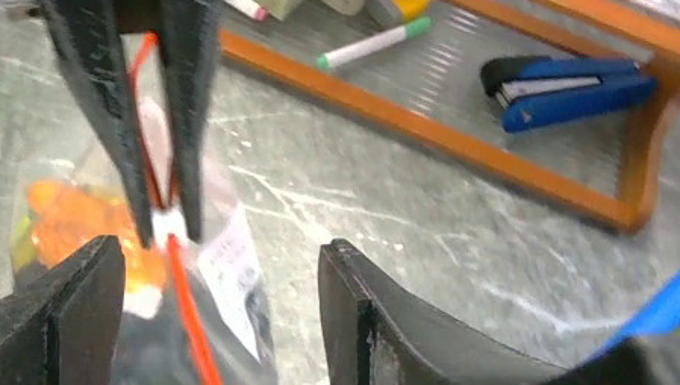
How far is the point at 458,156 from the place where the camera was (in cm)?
55.5

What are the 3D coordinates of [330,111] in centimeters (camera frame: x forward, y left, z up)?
(56.5, 1.0, 6.9)

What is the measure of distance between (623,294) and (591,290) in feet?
0.088

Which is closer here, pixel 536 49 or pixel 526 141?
pixel 526 141

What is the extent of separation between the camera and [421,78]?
59.7 cm

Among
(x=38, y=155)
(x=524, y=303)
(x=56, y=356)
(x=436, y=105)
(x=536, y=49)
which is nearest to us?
(x=56, y=356)

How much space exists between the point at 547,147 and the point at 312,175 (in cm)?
21.2

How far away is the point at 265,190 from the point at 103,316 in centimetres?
39.2

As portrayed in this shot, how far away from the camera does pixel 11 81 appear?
49.8cm

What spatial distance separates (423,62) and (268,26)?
0.143 m

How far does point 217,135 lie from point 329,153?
9.3 cm

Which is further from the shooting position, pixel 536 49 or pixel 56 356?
pixel 536 49

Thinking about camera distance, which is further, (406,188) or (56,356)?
(406,188)

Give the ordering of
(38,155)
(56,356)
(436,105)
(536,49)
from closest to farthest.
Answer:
1. (56,356)
2. (38,155)
3. (436,105)
4. (536,49)

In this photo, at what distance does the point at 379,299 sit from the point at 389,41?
0.508 m

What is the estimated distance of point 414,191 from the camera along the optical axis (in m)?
0.548

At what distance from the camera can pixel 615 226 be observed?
560 millimetres

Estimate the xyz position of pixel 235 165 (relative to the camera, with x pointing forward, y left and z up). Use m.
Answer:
(0.516, 0.084, 0.021)

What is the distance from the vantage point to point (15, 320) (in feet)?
0.290

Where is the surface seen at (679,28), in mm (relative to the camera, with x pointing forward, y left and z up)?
(471, -224, 111)

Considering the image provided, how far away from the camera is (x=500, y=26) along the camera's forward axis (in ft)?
2.121

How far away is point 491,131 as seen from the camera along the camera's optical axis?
0.588m

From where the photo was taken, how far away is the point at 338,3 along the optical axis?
59.5 centimetres
